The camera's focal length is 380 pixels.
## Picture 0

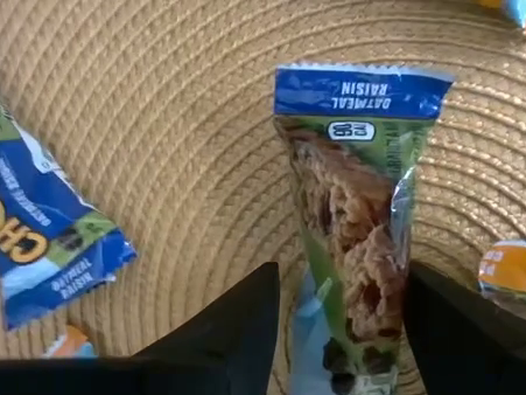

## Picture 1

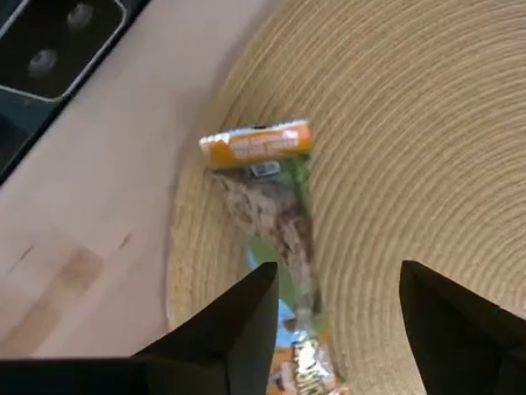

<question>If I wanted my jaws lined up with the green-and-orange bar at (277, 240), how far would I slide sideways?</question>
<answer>1.9 centimeters to the left.</answer>
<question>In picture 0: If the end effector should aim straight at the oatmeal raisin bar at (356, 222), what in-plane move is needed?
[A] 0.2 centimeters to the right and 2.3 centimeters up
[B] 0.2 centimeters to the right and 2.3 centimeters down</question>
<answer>A</answer>
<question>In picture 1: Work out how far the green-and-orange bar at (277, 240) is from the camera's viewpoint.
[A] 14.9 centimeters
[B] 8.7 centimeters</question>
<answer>A</answer>
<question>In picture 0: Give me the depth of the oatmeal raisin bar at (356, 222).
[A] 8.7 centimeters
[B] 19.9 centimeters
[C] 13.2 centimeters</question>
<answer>A</answer>
